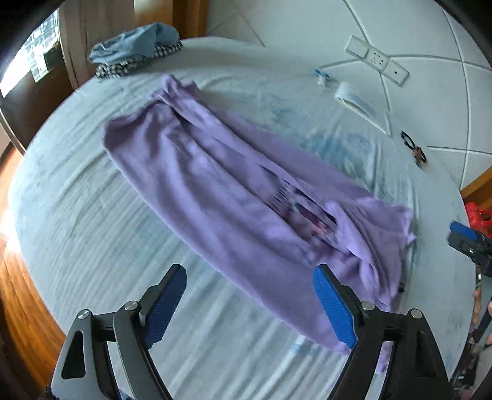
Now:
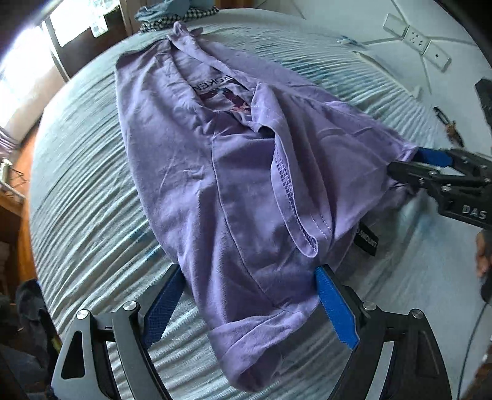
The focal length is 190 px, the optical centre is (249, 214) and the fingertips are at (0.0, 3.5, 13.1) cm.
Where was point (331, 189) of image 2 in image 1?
[387, 277]
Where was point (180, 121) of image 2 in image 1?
[283, 252]
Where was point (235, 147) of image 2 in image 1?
[342, 272]
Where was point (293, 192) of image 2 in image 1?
[377, 289]
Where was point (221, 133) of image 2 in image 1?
[322, 259]
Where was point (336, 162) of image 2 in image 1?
[388, 262]
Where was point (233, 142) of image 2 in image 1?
[338, 269]
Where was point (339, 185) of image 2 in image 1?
[388, 272]
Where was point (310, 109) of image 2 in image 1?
[363, 218]
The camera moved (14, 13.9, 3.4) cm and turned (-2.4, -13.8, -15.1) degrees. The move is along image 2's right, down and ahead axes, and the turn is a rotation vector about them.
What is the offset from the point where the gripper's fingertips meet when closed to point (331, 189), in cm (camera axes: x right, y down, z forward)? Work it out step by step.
Same point in image 1: (387, 277)
Lens distortion: too large to triangulate
Depth by eye ≈ 11.9 cm
Right of the camera ≈ 5.6 cm
Down from the camera ≈ -1.7 cm
From the fingertips = (right, down, depth) - fingertips = (5.6, -1.7, 11.9) - (0.0, 3.5, 13.1) = (5.6, -5.2, -1.2) cm
Between the fingers? no
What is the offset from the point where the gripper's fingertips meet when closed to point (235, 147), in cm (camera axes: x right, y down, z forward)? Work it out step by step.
Same point in image 1: (342, 272)
Lens distortion: too large to triangulate
Depth by eye ≈ 13.3 cm
Right of the camera ≈ -1.0 cm
Down from the camera ≈ -4.9 cm
From the fingertips = (right, down, depth) - fingertips = (-1.0, -4.9, 13.3) - (0.0, 3.5, 13.1) = (-1.0, -8.4, 0.2) cm
Between the fingers? no
